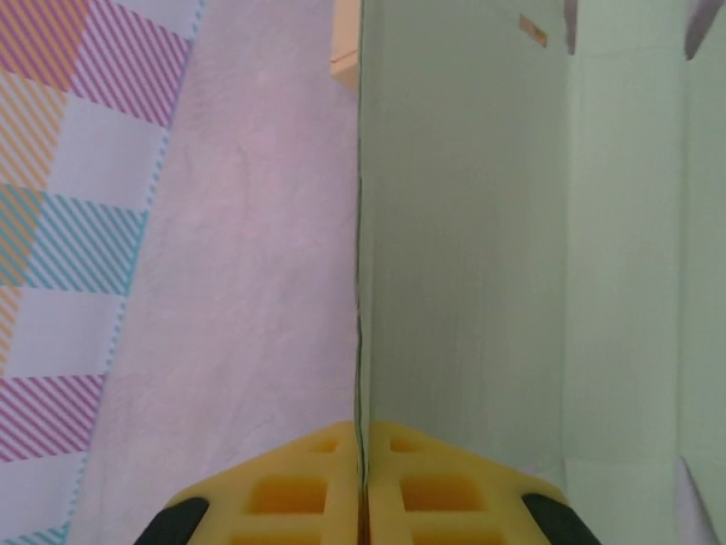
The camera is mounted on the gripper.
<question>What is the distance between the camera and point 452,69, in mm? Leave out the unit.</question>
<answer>121</answer>
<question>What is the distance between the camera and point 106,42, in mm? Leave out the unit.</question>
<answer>407</answer>
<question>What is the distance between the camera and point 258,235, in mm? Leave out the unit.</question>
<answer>333</answer>
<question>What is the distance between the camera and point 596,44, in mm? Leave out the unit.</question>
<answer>162</answer>
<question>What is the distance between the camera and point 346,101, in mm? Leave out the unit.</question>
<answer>292</answer>
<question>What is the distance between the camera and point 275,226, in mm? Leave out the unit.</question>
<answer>322</answer>
